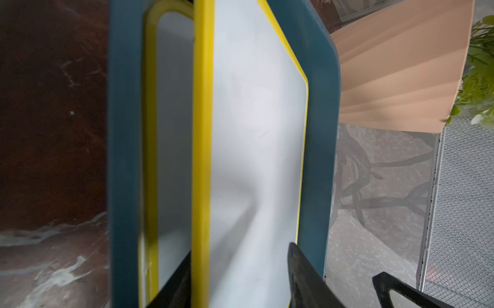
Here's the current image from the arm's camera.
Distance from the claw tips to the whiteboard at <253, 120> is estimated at seven centimetres.
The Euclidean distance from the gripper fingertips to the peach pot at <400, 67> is twenty-nine centimetres.
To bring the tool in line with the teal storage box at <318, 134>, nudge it right.
